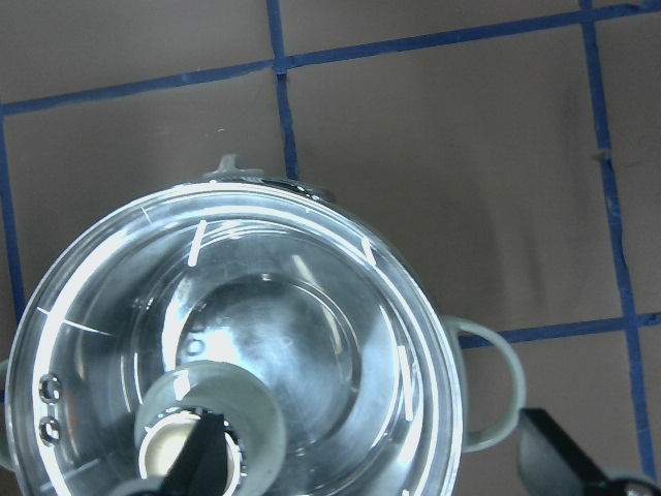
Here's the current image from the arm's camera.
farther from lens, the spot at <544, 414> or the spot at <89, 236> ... the spot at <89, 236>
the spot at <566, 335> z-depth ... 371 millimetres
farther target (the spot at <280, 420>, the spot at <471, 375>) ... the spot at <471, 375>
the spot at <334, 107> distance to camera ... 383 millimetres
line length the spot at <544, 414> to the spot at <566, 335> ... 266 millimetres
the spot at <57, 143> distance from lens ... 400 millimetres
